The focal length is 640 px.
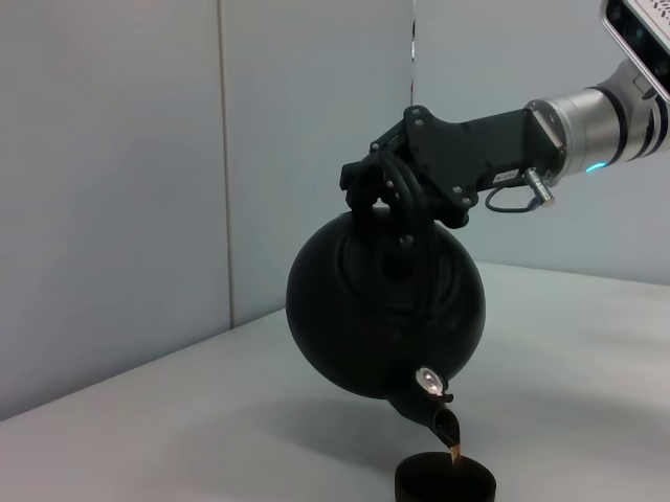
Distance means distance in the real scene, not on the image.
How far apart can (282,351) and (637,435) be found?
0.972 feet

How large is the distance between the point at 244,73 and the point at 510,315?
372 mm

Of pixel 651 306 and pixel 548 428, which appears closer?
pixel 548 428

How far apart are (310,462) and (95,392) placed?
204 mm

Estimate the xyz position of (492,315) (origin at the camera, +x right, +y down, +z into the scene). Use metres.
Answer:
(0.176, 0.066, 0.685)

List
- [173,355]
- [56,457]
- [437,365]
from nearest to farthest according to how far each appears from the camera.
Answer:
[437,365] < [56,457] < [173,355]

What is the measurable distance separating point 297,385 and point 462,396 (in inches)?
5.07

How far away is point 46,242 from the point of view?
47.1 centimetres

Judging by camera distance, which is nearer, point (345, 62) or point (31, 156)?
point (31, 156)

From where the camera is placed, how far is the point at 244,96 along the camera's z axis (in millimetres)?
626

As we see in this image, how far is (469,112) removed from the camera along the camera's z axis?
0.891 meters

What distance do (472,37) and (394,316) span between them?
0.636 metres

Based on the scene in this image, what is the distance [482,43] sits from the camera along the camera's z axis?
0.861 m

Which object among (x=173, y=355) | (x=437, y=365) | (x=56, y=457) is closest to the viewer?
(x=437, y=365)

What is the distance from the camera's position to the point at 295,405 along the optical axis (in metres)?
0.478

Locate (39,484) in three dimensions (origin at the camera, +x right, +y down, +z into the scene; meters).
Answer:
(-0.170, 0.137, 0.379)

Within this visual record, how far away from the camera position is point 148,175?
0.539m

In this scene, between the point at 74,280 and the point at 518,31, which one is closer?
the point at 74,280

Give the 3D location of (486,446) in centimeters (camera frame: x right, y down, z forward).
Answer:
(10.2, 12.5, 41.6)

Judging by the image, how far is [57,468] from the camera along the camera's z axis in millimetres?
398

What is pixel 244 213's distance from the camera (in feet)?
2.125

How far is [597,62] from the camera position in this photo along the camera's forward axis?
792 mm

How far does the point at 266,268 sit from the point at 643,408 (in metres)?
0.382
